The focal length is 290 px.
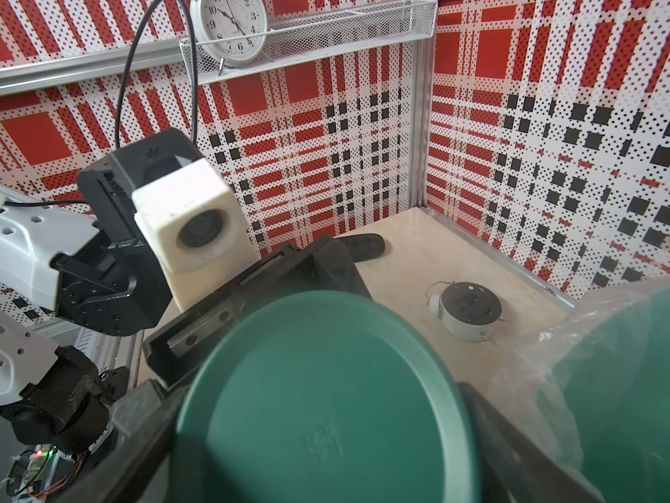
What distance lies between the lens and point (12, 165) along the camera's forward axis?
0.46 metres

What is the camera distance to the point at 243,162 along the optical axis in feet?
2.06

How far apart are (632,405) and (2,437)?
30.45 inches

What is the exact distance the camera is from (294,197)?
71.7 cm

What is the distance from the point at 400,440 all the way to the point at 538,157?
0.60m

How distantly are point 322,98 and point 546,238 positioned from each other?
1.705 ft

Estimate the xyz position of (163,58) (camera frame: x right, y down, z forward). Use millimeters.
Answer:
(-287, -300, 462)

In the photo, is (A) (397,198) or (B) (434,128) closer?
(B) (434,128)

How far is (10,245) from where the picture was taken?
0.21 m

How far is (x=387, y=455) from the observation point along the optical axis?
0.258 feet

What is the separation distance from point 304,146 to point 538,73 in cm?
44.0

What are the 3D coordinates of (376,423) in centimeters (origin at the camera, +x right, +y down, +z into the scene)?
(1.1, 4.4, 8.1)

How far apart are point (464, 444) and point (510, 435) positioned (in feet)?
0.04

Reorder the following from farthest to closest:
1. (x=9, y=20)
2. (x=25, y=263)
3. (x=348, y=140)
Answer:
(x=348, y=140) > (x=9, y=20) > (x=25, y=263)

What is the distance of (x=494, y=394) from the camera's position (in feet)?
0.54

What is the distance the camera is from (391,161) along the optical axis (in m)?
0.78

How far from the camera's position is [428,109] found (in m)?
0.71

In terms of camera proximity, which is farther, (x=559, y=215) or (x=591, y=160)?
(x=559, y=215)

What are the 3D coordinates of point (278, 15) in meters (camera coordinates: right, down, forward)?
(-0.105, -0.406, 0.520)

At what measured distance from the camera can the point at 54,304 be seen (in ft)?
0.72

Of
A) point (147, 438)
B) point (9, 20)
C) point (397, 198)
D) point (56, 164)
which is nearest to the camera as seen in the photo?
point (147, 438)

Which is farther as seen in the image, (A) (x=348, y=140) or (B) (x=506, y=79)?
(A) (x=348, y=140)

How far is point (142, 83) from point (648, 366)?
712 mm
